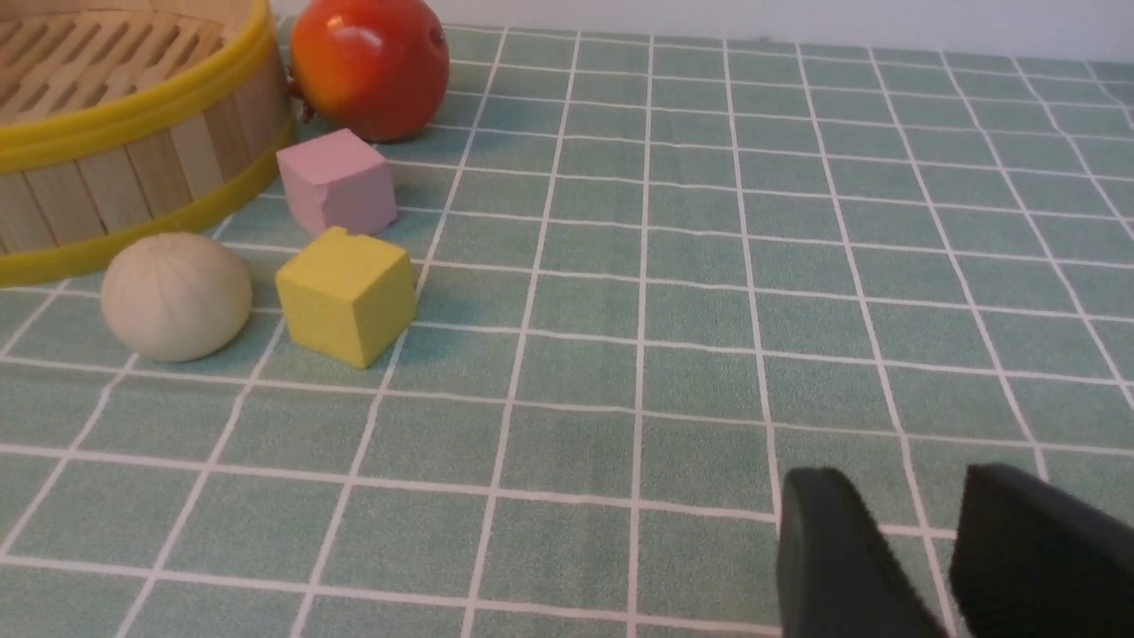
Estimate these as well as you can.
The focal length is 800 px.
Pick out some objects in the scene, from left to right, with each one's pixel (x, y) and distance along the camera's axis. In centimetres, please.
- round wooden basket: [122, 122], 31.6 cm
- white ball: [170, 297], 28.6 cm
- pink cube: [334, 179], 34.0 cm
- yellow cube: [345, 297], 28.5 cm
- red apple: [377, 70], 37.8 cm

